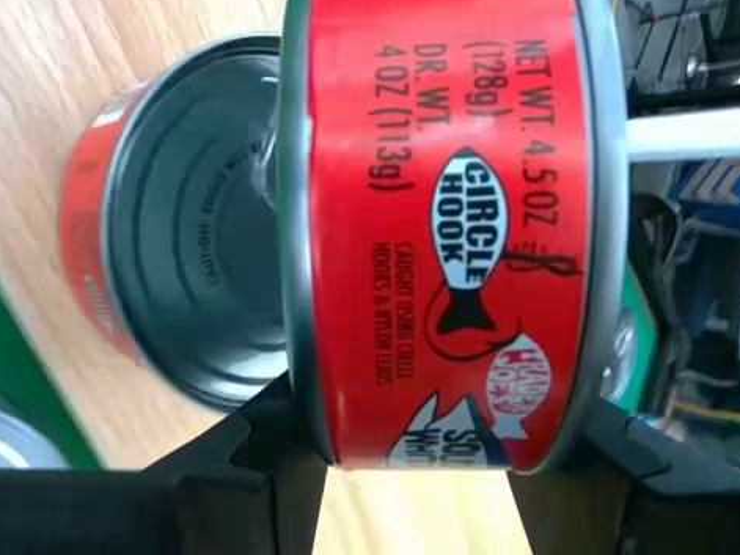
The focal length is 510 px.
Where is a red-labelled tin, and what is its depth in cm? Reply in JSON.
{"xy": [451, 187], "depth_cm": 5.8}
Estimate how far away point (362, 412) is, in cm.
6.7
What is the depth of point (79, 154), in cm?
10.8
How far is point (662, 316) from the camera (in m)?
0.557
